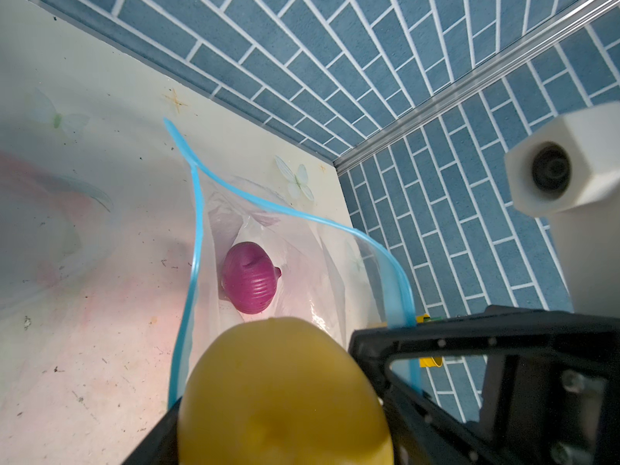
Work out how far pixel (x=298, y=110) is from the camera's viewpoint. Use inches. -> 21.5 inches
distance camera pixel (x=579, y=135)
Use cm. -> 9.7 centimetres
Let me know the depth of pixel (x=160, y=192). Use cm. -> 27.9 centimetres
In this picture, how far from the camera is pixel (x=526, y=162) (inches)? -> 4.6 inches
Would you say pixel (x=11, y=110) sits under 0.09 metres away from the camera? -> No
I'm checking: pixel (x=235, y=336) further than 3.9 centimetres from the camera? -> Yes
